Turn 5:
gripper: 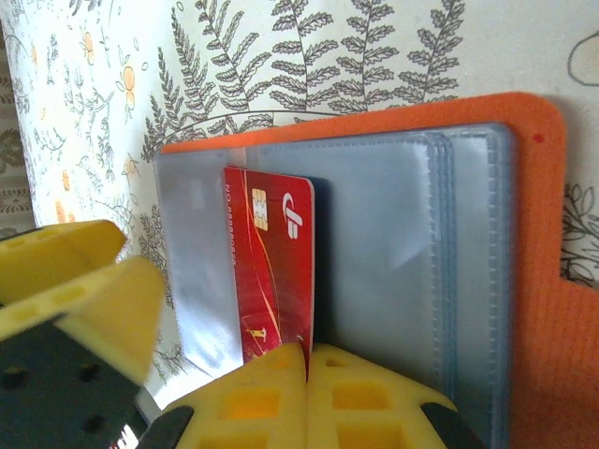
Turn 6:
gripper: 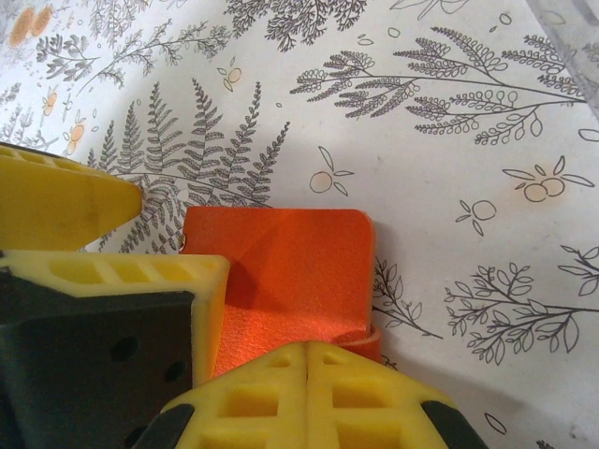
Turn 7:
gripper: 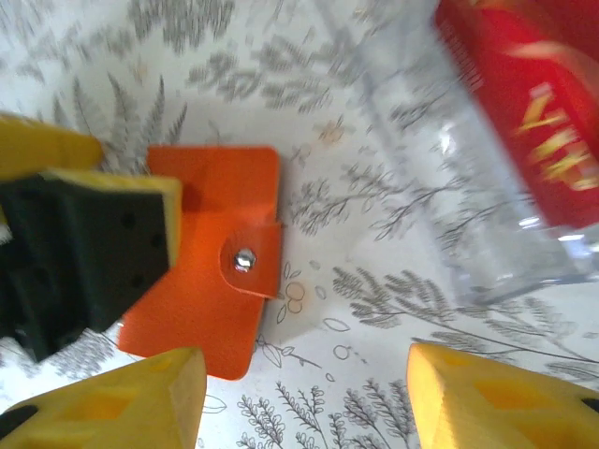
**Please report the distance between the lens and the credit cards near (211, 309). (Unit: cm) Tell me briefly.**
Estimated at 16.1 cm.

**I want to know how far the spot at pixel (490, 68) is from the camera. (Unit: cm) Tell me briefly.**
Its depth is about 10.8 cm.

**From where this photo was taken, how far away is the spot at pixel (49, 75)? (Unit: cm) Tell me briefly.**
24.8 cm, roughly.

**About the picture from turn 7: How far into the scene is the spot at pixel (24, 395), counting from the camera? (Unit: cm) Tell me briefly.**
Looks like 21.7 cm.

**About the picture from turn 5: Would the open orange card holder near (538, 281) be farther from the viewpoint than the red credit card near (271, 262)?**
No.

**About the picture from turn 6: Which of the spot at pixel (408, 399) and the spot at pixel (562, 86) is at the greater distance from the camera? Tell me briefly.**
The spot at pixel (562, 86) sits farther back.

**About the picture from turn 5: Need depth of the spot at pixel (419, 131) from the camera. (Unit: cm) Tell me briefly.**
Close to 6.9 cm.

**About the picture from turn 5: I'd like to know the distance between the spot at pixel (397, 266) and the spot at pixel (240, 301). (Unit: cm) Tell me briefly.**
About 6.2 cm.

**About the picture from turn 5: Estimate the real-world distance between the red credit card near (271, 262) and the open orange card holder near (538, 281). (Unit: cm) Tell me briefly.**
Approximately 6.1 cm.

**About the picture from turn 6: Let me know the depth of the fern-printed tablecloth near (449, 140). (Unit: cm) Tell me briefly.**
10.8 cm, roughly.

